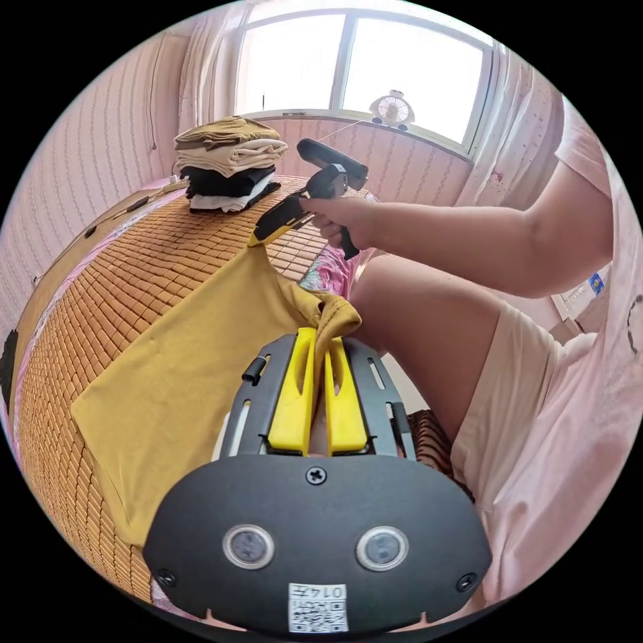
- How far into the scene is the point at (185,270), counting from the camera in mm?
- Roughly 332 millimetres.
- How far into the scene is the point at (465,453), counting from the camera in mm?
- Roughly 173 millimetres.
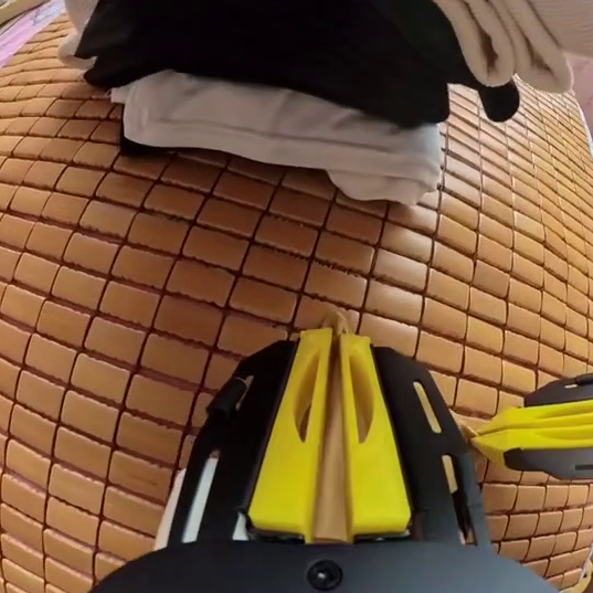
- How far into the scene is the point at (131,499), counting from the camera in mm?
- Roughly 149 millimetres.
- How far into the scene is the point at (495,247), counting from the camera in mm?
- Roughly 239 millimetres.
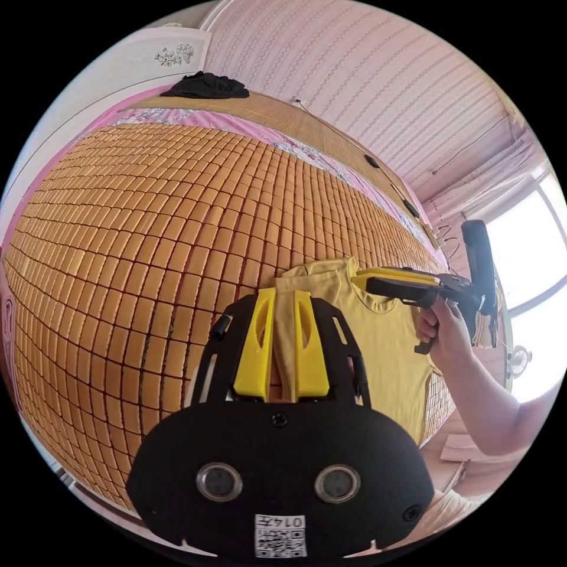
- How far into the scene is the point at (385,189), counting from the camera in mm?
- Roughly 696 millimetres.
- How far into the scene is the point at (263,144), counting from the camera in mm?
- Roughly 367 millimetres.
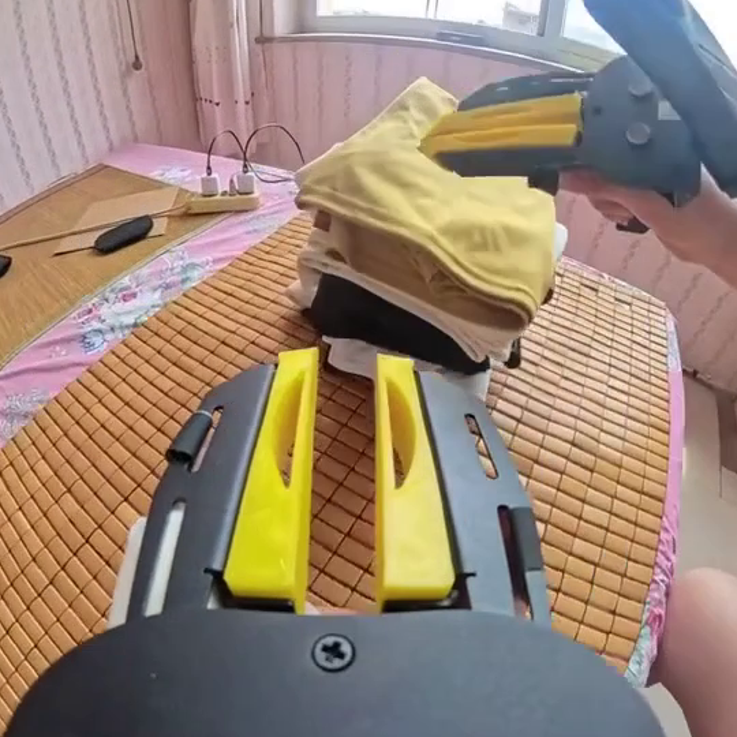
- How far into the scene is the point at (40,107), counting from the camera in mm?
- Roughly 838 millimetres.
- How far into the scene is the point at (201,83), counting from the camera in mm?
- Roughly 1334 millimetres.
